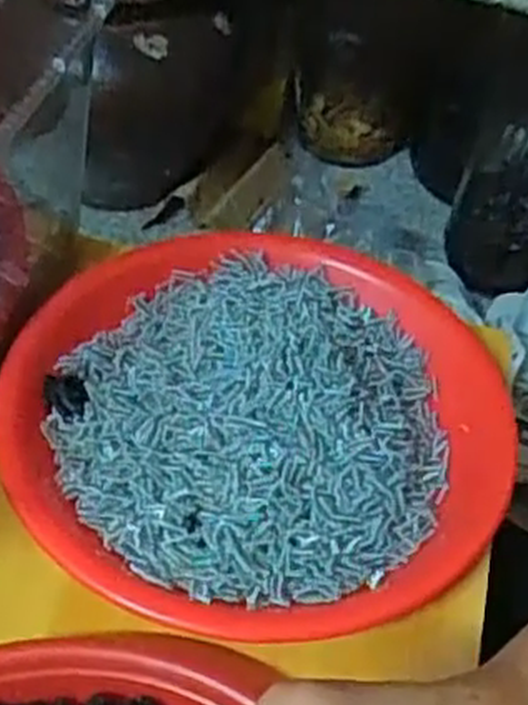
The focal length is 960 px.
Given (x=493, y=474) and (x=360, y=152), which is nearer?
(x=493, y=474)

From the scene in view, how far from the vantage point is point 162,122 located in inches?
45.71

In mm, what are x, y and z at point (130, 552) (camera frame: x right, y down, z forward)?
(-54, 81, 382)

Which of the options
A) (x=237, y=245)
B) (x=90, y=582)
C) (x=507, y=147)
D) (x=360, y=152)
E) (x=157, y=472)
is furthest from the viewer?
(x=360, y=152)

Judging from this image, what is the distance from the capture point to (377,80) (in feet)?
4.314

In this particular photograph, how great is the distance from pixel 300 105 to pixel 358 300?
0.876 metres

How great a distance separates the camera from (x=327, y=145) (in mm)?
1376

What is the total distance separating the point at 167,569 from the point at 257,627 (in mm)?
43

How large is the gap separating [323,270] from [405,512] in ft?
0.495

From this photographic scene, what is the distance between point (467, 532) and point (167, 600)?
0.439ft

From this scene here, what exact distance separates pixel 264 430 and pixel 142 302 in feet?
0.383

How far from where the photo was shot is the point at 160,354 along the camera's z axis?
0.456 meters

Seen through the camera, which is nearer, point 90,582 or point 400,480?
point 90,582

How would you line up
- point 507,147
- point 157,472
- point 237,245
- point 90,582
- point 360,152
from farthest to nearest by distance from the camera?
point 360,152 > point 507,147 > point 237,245 > point 157,472 > point 90,582

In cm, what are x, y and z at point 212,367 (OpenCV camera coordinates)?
(-2.4, 0.7, 44.1)

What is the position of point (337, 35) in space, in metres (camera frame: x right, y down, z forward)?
(0.091, -0.392, 1.233)

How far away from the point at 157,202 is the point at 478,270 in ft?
1.358

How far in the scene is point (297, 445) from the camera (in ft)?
1.345

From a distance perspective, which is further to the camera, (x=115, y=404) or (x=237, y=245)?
(x=237, y=245)

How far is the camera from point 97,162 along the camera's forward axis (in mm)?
1156

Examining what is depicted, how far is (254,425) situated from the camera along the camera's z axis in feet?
1.352

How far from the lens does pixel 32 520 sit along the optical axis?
0.383 meters

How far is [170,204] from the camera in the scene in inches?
49.10
